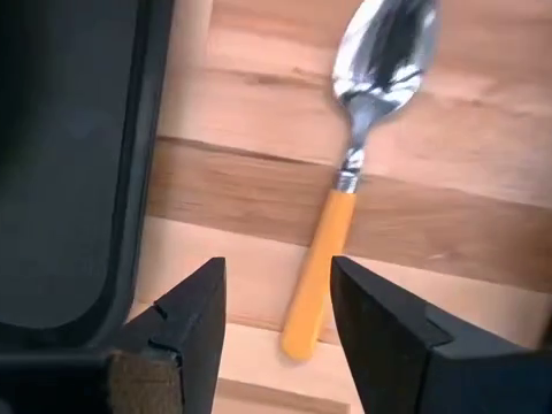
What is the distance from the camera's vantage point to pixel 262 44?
0.591 feet

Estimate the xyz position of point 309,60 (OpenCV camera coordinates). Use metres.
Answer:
(0.016, -0.071, 0.182)

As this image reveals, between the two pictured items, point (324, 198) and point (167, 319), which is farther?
point (324, 198)

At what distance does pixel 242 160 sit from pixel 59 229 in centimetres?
10.7

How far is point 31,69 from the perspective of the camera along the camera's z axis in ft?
0.585

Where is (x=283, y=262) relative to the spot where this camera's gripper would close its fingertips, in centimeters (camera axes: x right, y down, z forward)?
(0.2, 1.1, 9.2)

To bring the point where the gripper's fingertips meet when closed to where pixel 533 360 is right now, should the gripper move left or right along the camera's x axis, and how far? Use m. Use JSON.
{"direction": "right", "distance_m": 0.027}

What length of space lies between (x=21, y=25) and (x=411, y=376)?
0.219 meters

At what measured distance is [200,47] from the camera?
18.0cm

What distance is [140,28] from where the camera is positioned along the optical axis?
0.176 m

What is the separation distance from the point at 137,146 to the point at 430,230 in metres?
0.152

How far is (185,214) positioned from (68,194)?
0.064m

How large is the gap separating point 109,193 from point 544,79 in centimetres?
22.0

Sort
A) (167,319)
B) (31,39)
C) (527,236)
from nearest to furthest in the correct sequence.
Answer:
(167,319), (31,39), (527,236)

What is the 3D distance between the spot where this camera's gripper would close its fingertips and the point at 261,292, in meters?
0.100

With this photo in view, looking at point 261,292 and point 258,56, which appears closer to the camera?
point 258,56

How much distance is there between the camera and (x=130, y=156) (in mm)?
177

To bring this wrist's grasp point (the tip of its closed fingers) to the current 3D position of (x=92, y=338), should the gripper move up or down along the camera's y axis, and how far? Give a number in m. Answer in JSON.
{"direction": "down", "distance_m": 0.050}

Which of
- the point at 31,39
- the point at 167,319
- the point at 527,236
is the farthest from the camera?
the point at 527,236

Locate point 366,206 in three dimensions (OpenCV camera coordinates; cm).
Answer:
(4.6, 0.0, 19.6)

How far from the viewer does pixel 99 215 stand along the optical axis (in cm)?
19.3

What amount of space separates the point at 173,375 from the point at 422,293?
0.181 meters

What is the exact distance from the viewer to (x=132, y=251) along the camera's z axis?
17.8cm

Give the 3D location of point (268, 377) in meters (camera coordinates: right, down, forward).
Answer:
(-0.005, 0.098, 0.215)

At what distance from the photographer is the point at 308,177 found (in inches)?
7.60

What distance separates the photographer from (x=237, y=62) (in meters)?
0.181
